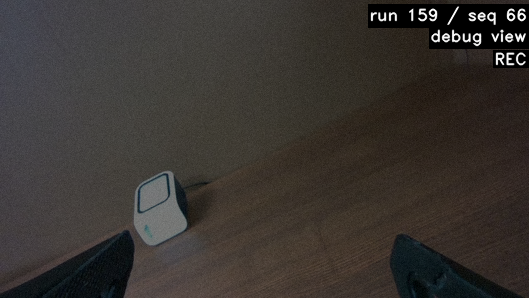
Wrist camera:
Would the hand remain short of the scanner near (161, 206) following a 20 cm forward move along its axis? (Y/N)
Y

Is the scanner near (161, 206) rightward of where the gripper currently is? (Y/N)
N

